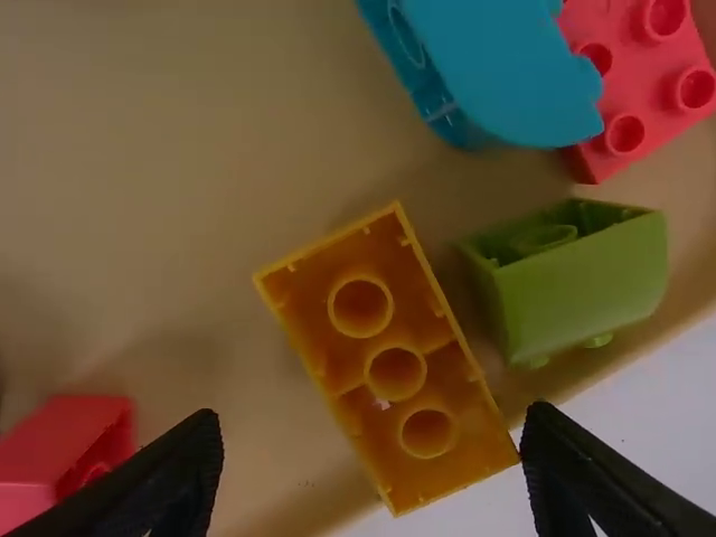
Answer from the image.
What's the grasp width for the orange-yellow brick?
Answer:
3.2 centimeters
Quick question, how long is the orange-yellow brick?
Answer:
6.4 centimeters
